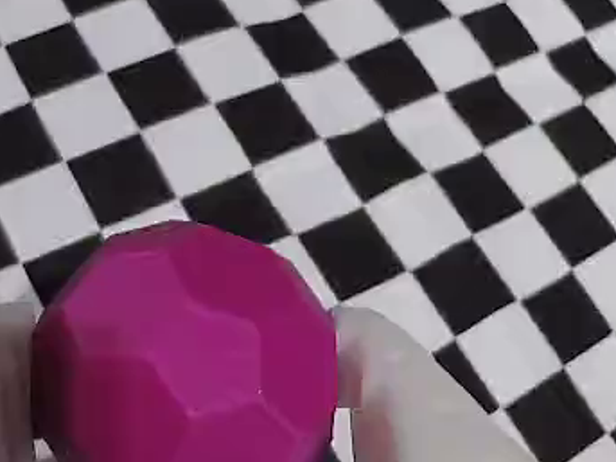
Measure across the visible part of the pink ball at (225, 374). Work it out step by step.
Physical span ≈ 3.7 cm
Edges: (33, 374), (334, 374)
Span in pixels = 334 - 33 = 301 px
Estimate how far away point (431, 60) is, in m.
0.269
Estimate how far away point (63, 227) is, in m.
0.224
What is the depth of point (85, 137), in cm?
23.8
